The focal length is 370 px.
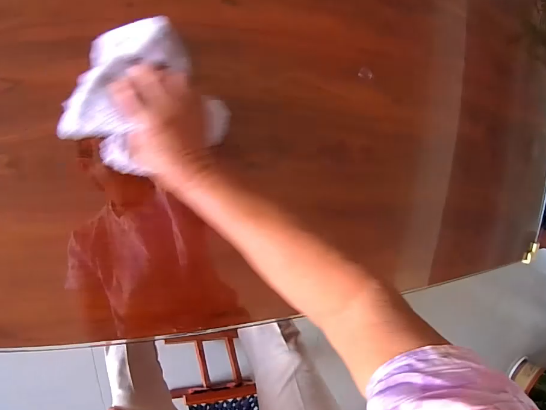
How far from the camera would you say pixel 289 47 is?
0.463 m

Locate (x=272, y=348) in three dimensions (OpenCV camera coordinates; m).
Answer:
(-0.002, 0.291, 0.712)

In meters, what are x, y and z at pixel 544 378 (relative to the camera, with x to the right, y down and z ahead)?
(2.259, 1.424, 2.204)

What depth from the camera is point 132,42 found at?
0.344 metres

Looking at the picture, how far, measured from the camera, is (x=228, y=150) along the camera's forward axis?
464mm

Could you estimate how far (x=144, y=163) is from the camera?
38.3 cm

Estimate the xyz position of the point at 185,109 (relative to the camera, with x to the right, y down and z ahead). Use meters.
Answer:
(-0.091, -0.099, 0.368)

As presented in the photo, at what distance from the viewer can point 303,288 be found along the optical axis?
0.333m

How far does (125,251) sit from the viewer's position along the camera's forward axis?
2.569 ft

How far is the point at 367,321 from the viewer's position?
0.297 metres

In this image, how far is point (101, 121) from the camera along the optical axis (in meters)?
0.350

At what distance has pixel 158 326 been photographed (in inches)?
28.76
